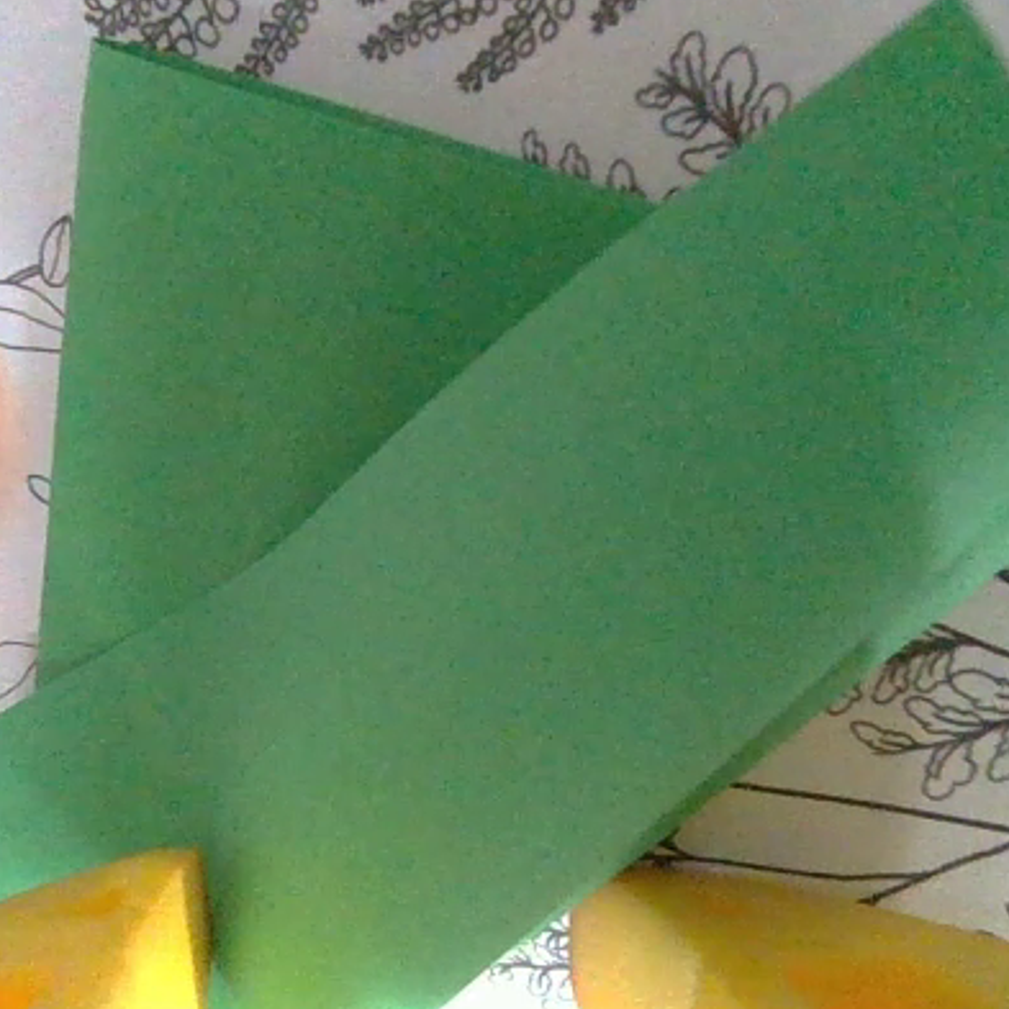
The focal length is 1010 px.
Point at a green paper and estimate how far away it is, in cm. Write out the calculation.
Pixel: (537, 512)
Edges: (171, 65), (722, 781)
Apparent size = sqrt((722 - 171)^2 + (781 - 65)^2) = 903 px
Actual size ≈ 6.5 cm
Depth = focal length * actual size / apparent size = 1010 * 6.5 / 903 = 7.3 cm
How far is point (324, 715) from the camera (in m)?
0.082
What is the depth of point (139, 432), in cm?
8.5
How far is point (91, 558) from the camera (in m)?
0.093
